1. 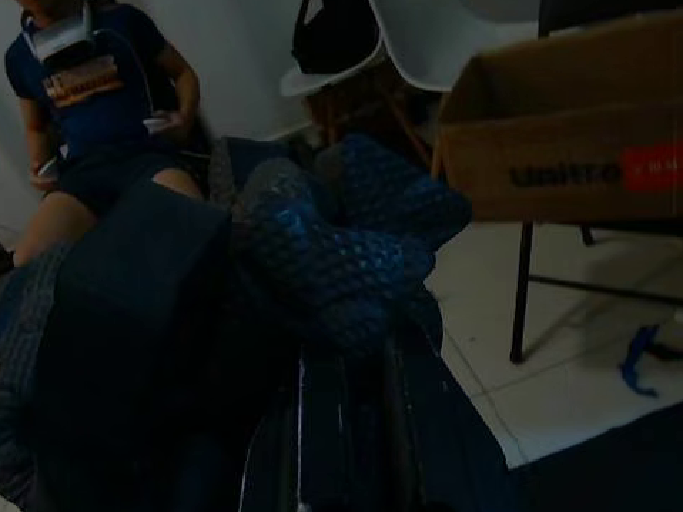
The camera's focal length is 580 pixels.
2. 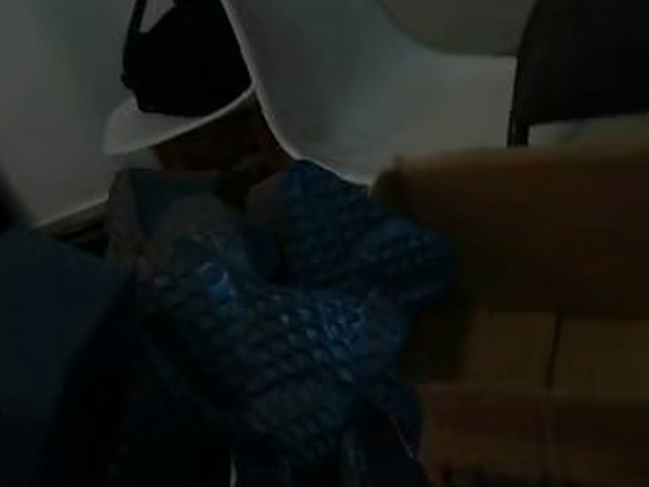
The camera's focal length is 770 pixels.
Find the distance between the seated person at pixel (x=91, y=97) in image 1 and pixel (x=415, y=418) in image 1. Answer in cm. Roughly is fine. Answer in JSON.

{"answer_cm": 159}

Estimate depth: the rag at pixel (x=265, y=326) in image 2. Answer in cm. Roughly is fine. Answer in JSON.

{"answer_cm": 9}

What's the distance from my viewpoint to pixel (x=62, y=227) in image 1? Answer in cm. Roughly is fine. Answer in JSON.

{"answer_cm": 127}

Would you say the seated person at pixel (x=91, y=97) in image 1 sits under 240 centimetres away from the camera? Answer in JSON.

{"answer": true}

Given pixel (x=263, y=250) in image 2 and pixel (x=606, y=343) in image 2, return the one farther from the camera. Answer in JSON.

{"answer": "pixel (x=606, y=343) in image 2"}

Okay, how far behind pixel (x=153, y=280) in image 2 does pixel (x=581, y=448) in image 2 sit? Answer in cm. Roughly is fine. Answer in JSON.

{"answer_cm": 37}

